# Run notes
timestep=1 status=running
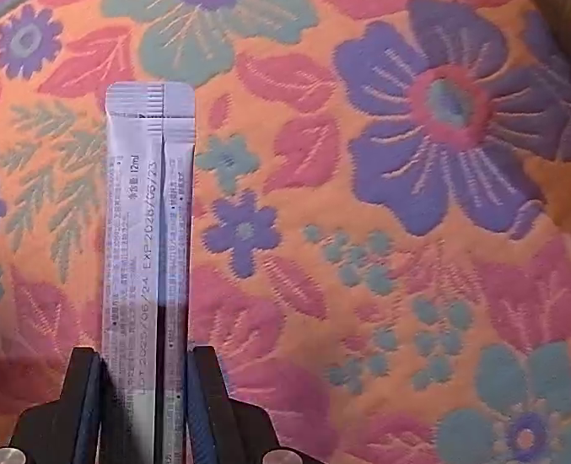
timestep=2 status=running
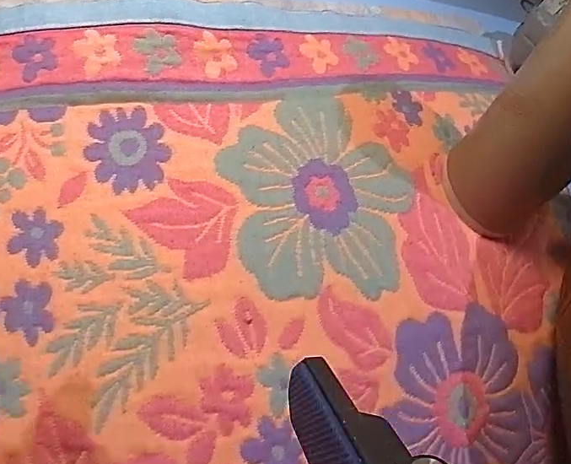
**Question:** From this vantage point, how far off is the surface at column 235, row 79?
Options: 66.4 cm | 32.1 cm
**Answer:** 32.1 cm

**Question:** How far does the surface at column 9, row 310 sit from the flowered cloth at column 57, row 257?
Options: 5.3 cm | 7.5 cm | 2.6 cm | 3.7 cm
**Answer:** 3.7 cm

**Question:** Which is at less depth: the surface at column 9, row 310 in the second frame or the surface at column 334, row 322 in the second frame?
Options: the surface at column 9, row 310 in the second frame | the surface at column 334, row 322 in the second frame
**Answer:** the surface at column 9, row 310 in the second frame

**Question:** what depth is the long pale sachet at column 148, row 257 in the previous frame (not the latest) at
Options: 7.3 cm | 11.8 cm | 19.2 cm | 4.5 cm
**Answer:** 11.8 cm

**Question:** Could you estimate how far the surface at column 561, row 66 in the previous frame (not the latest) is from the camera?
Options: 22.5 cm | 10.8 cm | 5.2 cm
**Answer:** 22.5 cm

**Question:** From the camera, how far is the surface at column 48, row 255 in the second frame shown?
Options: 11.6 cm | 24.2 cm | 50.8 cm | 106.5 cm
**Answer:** 24.2 cm

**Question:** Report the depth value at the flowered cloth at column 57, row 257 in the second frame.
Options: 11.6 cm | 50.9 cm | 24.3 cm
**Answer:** 24.3 cm

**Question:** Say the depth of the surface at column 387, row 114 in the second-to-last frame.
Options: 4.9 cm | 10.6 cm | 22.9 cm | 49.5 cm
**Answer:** 22.9 cm

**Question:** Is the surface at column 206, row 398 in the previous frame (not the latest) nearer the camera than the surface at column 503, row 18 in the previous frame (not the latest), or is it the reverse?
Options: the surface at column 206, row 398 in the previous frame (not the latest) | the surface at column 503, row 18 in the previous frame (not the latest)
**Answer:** the surface at column 206, row 398 in the previous frame (not the latest)

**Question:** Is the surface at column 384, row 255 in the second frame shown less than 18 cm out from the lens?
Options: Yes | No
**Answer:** No

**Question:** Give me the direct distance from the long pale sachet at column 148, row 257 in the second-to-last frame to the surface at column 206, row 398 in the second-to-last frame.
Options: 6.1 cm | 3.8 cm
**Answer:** 3.8 cm

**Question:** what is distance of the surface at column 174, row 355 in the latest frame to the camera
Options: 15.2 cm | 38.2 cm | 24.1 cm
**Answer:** 24.1 cm

